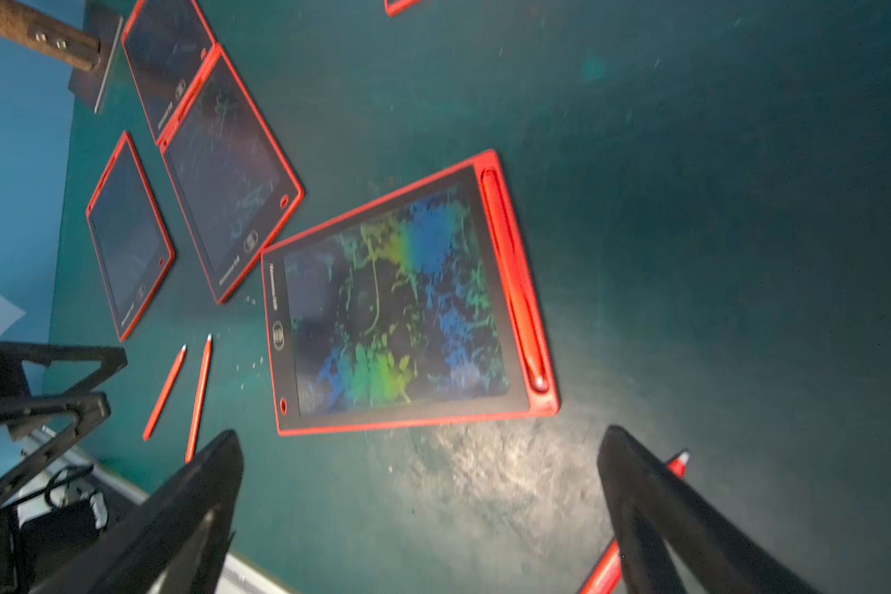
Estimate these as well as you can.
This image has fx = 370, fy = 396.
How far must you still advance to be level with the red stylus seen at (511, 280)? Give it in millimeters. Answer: Around 126 millimeters to go.
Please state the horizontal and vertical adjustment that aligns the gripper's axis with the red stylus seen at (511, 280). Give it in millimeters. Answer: The gripper should go 53 millimeters right and 23 millimeters down.
